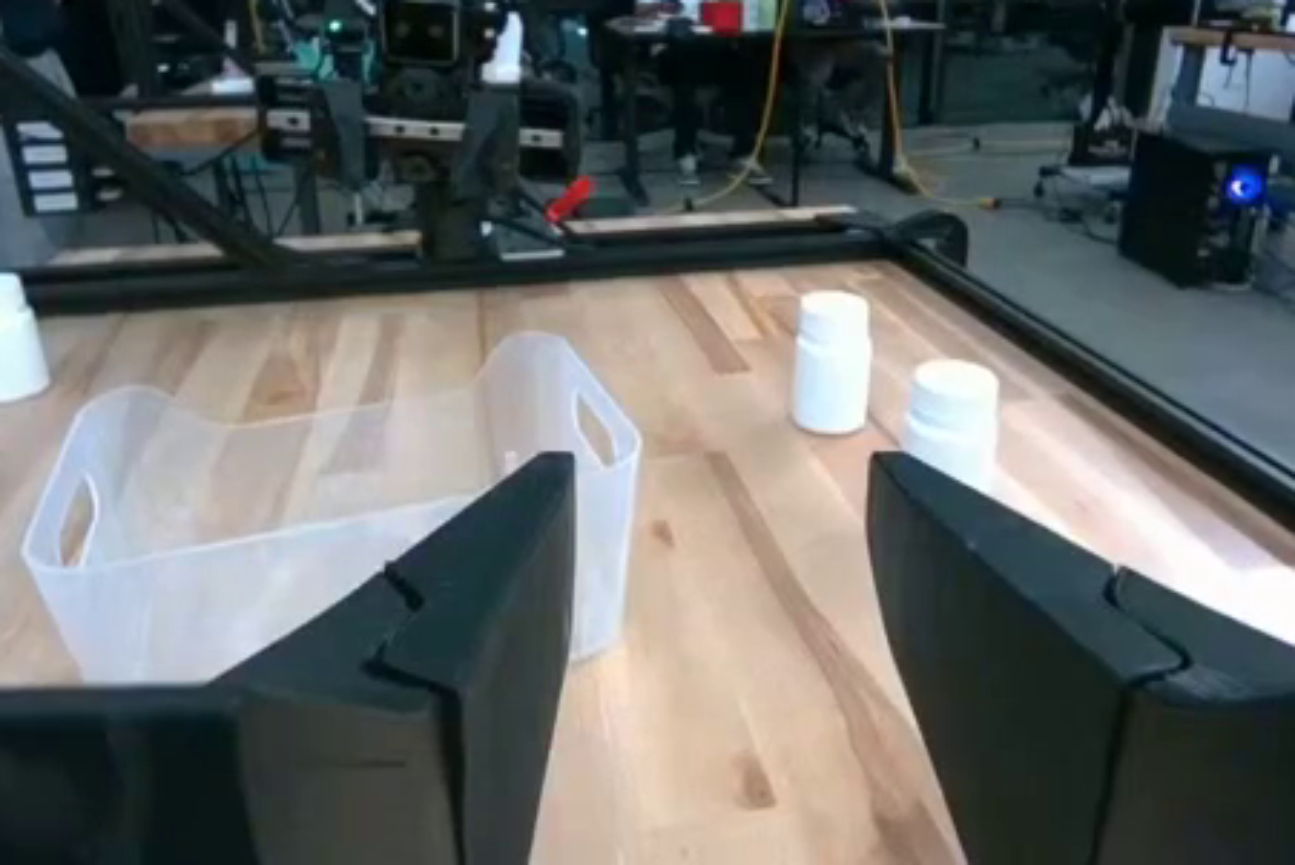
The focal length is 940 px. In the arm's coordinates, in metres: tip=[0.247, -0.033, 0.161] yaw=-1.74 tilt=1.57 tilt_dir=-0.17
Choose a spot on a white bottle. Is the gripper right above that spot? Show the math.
White bottle: at (834, 314)
Where the gripper would land: below the image
Gap right in the image ≈ 0.079 m
Gap up in the image ≈ 0.374 m
Image right, in the arm's axes = (cos(yaw), sin(yaw)) = (cos(-1.74), sin(-1.74)) = (-0.168, -0.986)
Image up, in the arm's axes = (-sin(yaw), cos(yaw)) = (0.986, -0.168)
Move = gap right × image right + gap up × image up = 0.079 × (-0.168, -0.986) + 0.374 × (0.986, -0.168) = (0.355, -0.141) m
New position = tip + move = (0.247, -0.033) + (0.355, -0.141) = (0.602, -0.174) m
Distance to move = √(0.355² + (-0.141)²) = 0.382 m
Lined up (within 0.02 m)? 0.382 ≥ 0.02, so no
